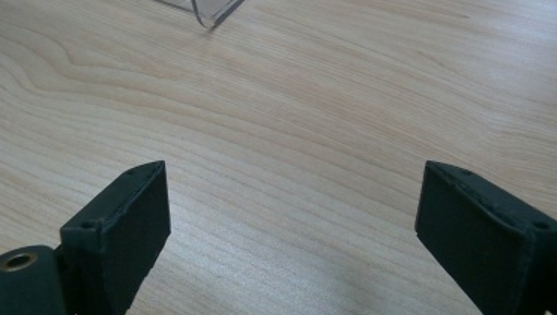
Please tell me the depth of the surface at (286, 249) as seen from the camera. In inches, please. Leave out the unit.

5.4

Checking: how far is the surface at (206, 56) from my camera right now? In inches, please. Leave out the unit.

7.9

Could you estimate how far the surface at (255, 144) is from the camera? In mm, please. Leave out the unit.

165

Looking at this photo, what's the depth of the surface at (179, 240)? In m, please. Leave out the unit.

0.135

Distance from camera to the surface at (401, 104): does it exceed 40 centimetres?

nope

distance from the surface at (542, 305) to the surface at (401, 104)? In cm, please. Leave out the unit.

13.3

